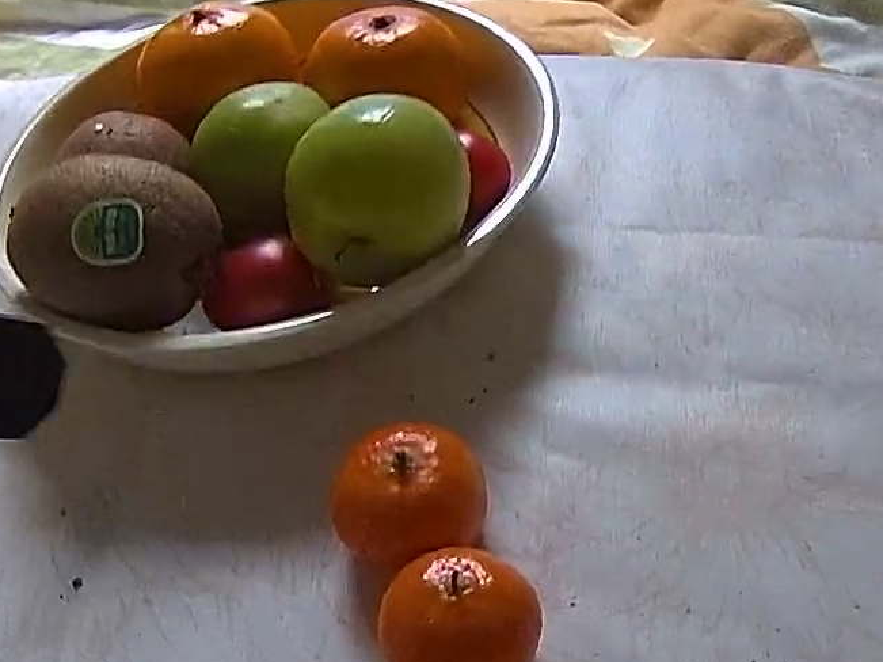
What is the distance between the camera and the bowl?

Looks like 0.343 m.

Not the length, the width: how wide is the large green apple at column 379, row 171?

I'd say 0.053 m.

